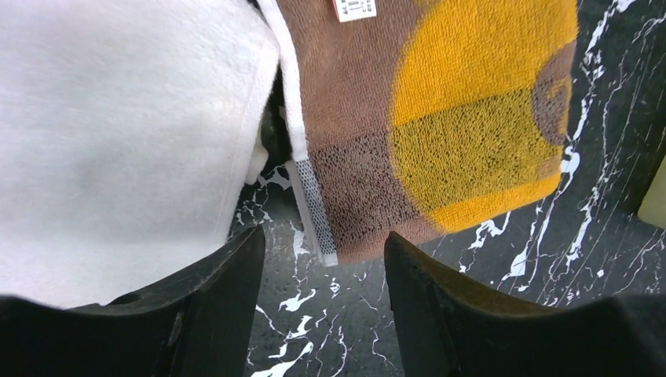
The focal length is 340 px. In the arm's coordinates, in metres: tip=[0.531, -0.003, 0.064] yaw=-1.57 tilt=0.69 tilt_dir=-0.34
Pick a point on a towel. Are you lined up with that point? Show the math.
Towel: pixel (429, 86)
Going straight down, the gripper lands at: (315, 224)
Offset right in the image ≈ 0.055 m
Offset up in the image ≈ 0.065 m
Image right, in the arm's axes = (cos(yaw), sin(yaw)) = (cos(-1.57), sin(-1.57)) = (0.001, -1.000)
Image up, in the arm's axes = (-sin(yaw), cos(yaw)) = (1.000, 0.001)
Move = offset right * image right + offset up * image up = 0.055 * (0.001, -1.000) + 0.065 * (1.000, 0.001) = (0.065, -0.055) m
Target = tip + move = (0.531, -0.003) + (0.065, -0.055) = (0.596, -0.058) m
Distance to move = sqrt(0.065^2 + (-0.055)^2) = 0.085 m
Lined up (within 0.02 m)? 0.085 >= 0.02, so no
